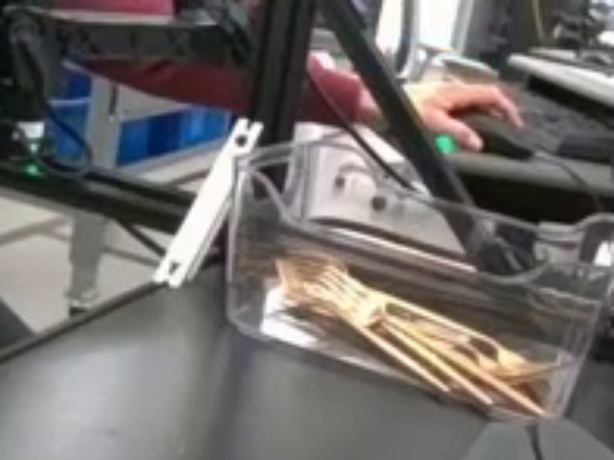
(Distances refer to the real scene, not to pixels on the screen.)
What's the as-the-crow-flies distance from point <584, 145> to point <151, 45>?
22.3 inches
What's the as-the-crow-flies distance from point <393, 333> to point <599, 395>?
6.0 inches
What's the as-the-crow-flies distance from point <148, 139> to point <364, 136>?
68.2 inches
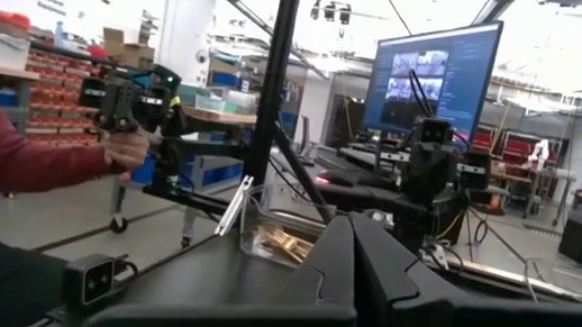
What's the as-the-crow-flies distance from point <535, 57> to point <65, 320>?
200.1 inches
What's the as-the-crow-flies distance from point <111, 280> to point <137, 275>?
2.6 inches
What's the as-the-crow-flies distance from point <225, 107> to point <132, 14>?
83.1 inches
